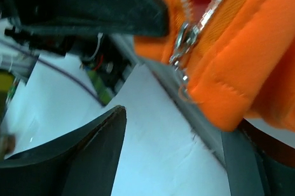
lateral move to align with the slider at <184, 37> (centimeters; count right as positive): 0.7
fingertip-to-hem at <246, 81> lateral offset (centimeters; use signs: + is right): 3.0
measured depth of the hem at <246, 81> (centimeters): 9.1
